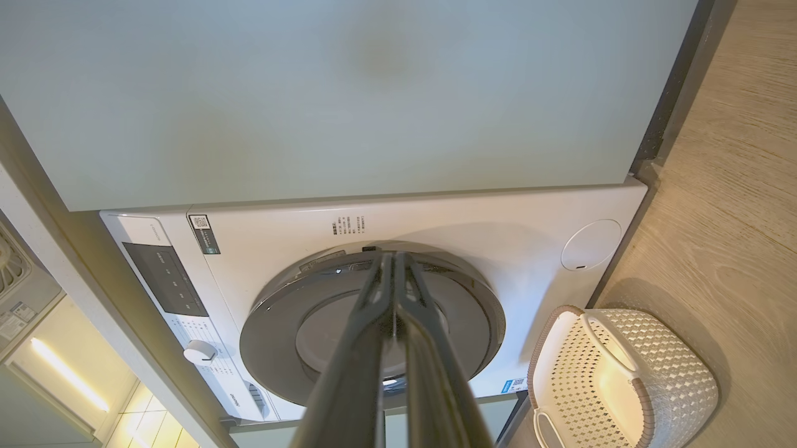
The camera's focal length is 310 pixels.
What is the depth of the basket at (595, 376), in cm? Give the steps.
Physical size ≈ 30.7 cm
Edges: (528, 376), (712, 376)
Size in the image = 712 - 528 = 184 px
Depth = focal length · physical size / size in the image = 310 · 30.7 / 184 = 51.7 cm
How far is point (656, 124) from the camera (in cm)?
44.2
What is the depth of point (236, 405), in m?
0.66
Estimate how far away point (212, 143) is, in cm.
34.4
